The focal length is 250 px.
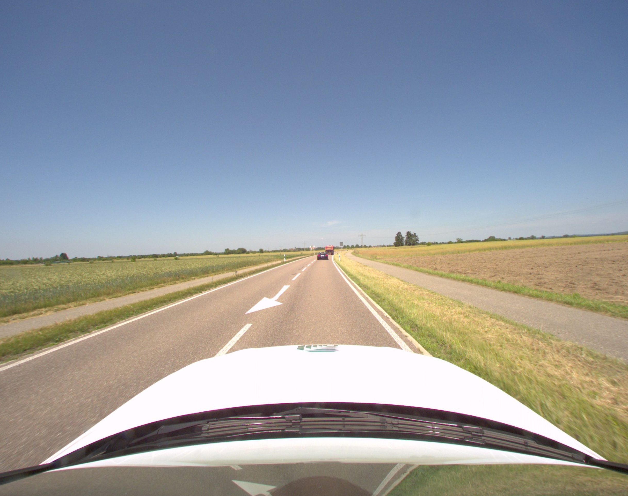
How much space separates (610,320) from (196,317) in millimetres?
9769

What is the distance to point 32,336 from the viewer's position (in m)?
4.74

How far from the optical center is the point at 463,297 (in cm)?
903

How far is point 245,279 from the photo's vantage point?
13974 mm

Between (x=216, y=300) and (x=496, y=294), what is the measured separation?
1008 cm

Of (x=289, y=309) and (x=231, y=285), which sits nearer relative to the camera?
(x=289, y=309)

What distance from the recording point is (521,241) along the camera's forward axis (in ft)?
195

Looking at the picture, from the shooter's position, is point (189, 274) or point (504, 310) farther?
point (189, 274)

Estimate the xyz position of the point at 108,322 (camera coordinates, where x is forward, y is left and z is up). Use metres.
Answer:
(5.60, 4.59, -1.64)

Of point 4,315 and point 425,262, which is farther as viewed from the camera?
point 425,262

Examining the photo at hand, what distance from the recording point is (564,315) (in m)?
6.40

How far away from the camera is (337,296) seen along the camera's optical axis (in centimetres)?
824

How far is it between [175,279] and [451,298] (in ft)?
62.0

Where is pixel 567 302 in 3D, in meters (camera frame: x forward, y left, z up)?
(7.59, -7.68, -1.64)

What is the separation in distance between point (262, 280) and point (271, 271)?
5.36 m

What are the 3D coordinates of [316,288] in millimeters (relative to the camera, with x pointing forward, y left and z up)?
(10127, -97, -1602)

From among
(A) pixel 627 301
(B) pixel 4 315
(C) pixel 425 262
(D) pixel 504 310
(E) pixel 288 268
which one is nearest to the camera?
(D) pixel 504 310

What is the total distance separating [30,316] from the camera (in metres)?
9.07

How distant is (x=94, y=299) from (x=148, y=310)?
26.2 ft

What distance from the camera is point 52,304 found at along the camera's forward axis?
416 inches

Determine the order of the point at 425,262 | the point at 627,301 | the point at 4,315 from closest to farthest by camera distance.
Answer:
1. the point at 627,301
2. the point at 4,315
3. the point at 425,262

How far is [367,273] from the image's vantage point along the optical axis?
16.6 metres

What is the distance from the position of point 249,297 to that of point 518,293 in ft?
32.4
